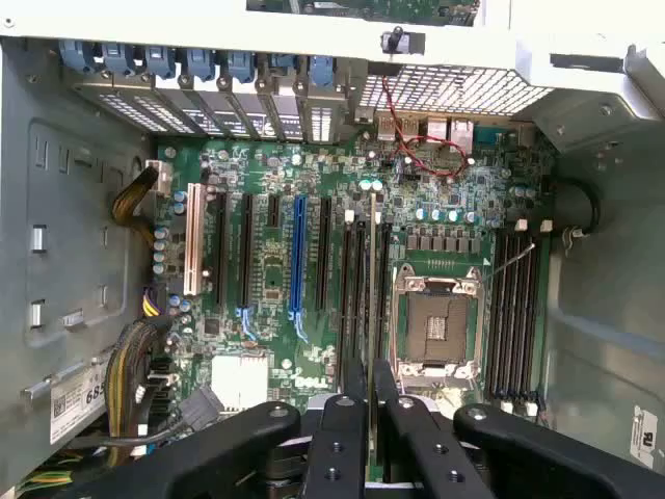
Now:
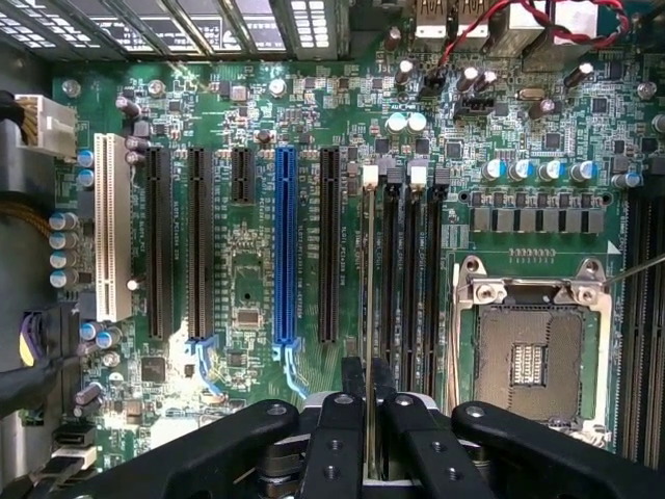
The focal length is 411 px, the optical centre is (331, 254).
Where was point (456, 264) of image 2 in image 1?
[397, 268]
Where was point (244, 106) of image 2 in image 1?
[276, 169]
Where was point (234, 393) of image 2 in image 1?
[261, 341]
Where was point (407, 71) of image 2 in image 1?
[372, 157]
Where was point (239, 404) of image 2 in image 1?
[264, 349]
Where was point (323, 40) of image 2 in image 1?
[326, 138]
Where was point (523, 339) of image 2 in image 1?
[433, 313]
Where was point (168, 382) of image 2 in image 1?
[221, 334]
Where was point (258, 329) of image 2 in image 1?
[278, 302]
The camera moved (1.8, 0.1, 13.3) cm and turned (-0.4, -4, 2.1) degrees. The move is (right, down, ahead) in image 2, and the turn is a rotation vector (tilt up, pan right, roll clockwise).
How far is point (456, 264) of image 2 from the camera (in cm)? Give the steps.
Same point in image 1: (397, 268)
Lens distortion: small
Without the rotation = (397, 268) rotated by (0.4, 4, -2.1) degrees = (427, 262)
Parallax in x = 427 - 456 = -29 px
Pixels from centre = 427 - 331 = 96 px
Depth = (focal length * move right - pixels from centre * move ahead) / parallax = (411 * 1.8 - 96 * 13.3) / (-29) = (739.8 - 1276.8) / (-29) = -537 / (-29) = 18.5 cm
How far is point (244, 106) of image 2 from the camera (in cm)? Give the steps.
Same point in image 1: (276, 169)
Lens distortion: small
Without the rotation = (276, 169) rotated by (0.4, 4, -2.1) degrees = (302, 168)
Parallax in y = 168 - 106 = 62 px
Pixels from centre = 168 - 254 = -86 px
Depth = (focal length * move down - pixels from centre * move ahead) / parallax = (411 * 0.1 - (-86) * 13.3) / 62 = (41.1 - (-1143.8)) / 62 = 1184.9 / 62 = 19.1 cm
